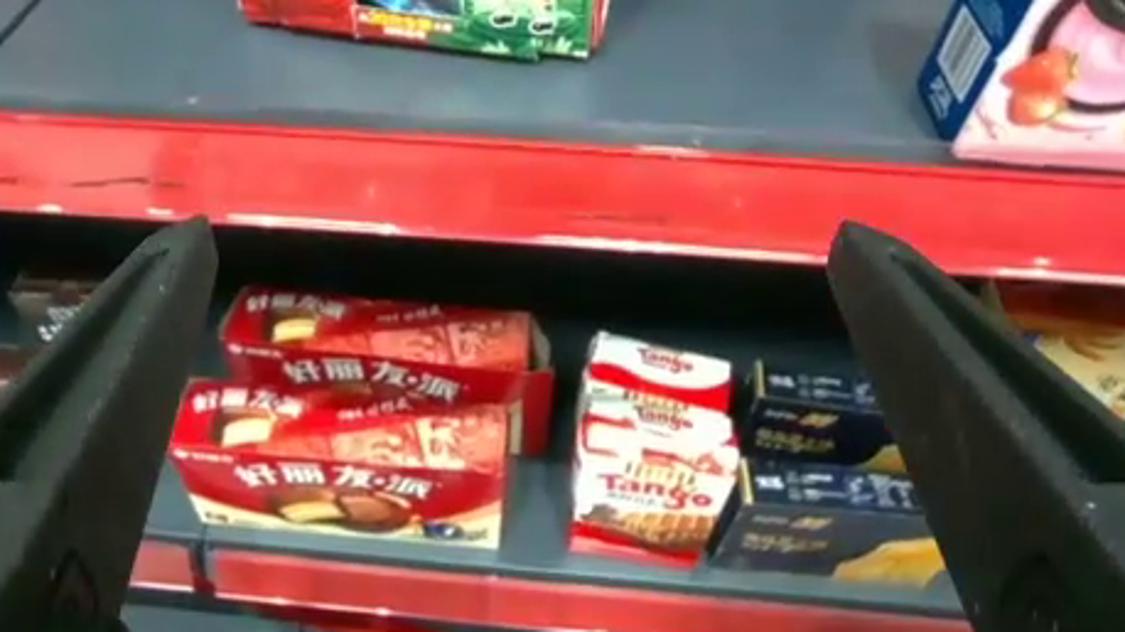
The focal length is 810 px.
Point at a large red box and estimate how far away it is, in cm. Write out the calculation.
Location: (433, 352)
Endpoints: (227, 350), (551, 386)
Span in pixels = √((551 − 227)² + (386 − 350)²) = 326 px
Real span ≈ 25.7 cm
Distance from the camera = focal length × real span ÷ span in pixels = 810 × 25.7 ÷ 326 = 63.9 cm
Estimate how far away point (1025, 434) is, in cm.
8.3
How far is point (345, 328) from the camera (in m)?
0.637
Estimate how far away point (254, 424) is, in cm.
60.0
